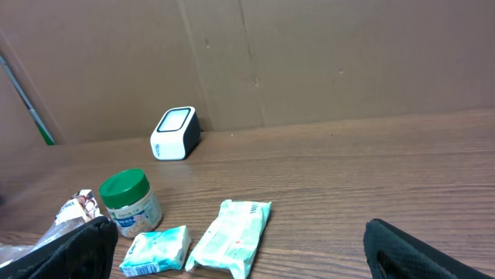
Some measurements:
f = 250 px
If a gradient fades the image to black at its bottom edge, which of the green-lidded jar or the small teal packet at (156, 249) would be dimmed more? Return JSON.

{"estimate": "the small teal packet"}

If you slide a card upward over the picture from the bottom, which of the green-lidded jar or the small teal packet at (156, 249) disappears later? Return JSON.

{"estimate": "the green-lidded jar"}

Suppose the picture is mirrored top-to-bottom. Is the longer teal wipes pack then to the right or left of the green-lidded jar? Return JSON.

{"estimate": "right"}

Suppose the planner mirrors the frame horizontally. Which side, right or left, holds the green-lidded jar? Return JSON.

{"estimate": "right"}

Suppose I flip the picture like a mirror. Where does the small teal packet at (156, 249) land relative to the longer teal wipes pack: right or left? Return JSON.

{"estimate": "right"}

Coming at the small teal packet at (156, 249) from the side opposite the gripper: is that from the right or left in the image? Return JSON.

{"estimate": "left"}

